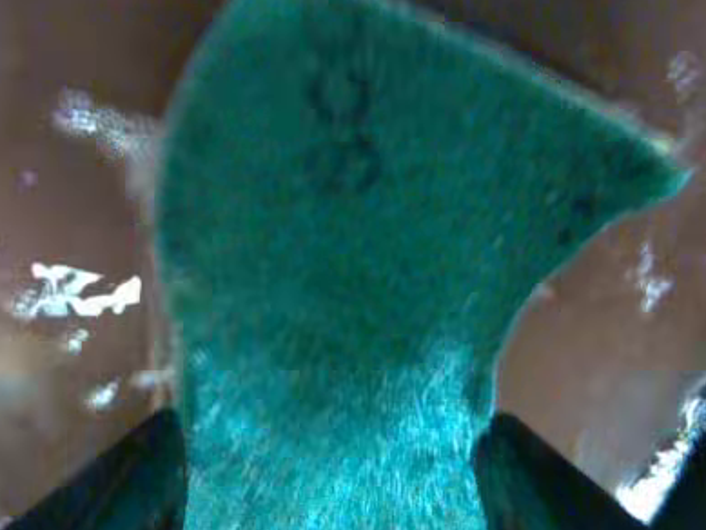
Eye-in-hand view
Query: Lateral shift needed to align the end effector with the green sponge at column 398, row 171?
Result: right: 0.5 inches
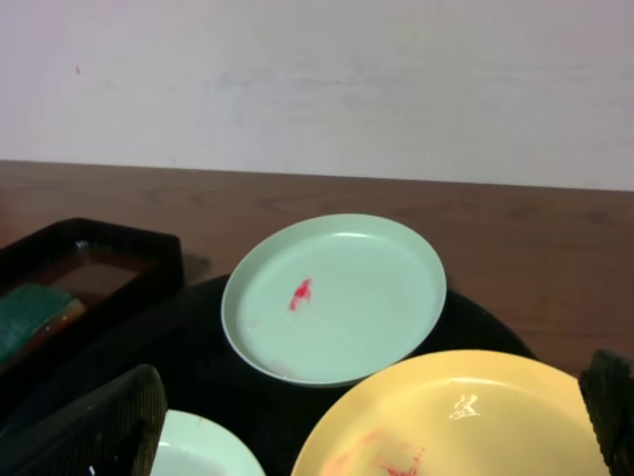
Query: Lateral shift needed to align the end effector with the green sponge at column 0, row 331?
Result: left: 11.4 inches
